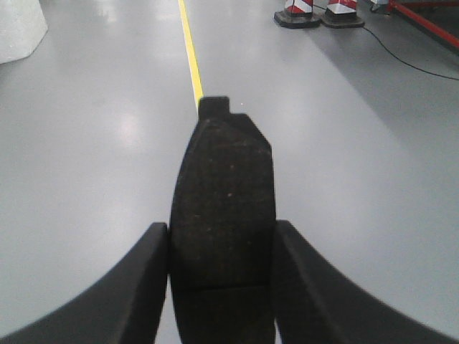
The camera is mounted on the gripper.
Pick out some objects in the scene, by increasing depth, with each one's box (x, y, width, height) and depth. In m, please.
1. white concrete block: [0, 0, 47, 63]; 2.479 m
2. red white traffic cone: [321, 0, 43, 28]; 3.032 m
3. red white traffic cone: [274, 0, 47, 29]; 3.049 m

